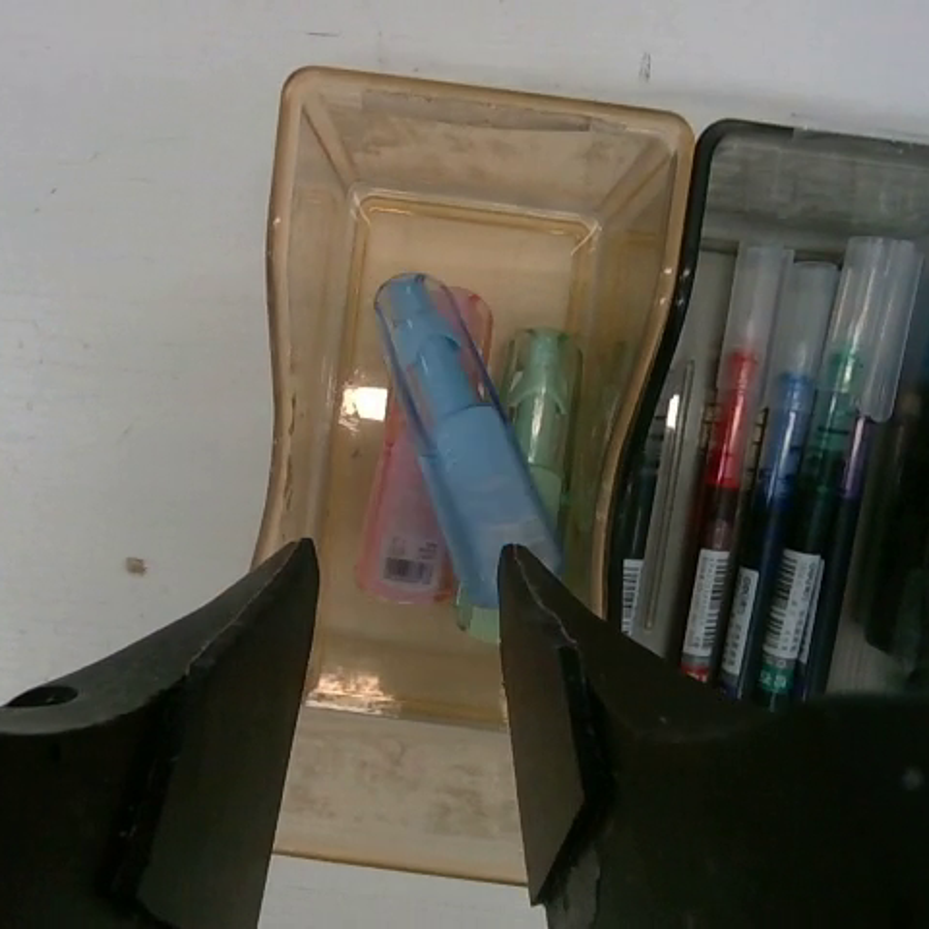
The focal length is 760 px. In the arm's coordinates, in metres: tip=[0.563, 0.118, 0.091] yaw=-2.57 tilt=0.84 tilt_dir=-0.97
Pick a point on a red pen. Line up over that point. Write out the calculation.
Red pen: at (761, 266)
Where the gripper would land: (420, 528)
Gap right in the image ≈ 0.091 m
Gap up in the image ≈ 0.070 m
Image right, in the arm's axes = (cos(yaw), sin(yaw)) = (cos(-2.57), sin(-2.57)) = (-0.841, -0.541)
Image up, in the arm's axes = (-sin(yaw), cos(yaw)) = (0.541, -0.841)
Move = gap right × image right + gap up × image up = 0.091 × (-0.841, -0.541) + 0.070 × (0.541, -0.841) = (-0.039, -0.108) m
Goal = tip + move = (0.563, 0.118) + (-0.039, -0.108) = (0.524, 0.010) m
Distance to move = √((-0.039)² + (-0.108)²) = 0.115 m
Lined up already (within 0.02 m)? 0.115 ≥ 0.02, so no
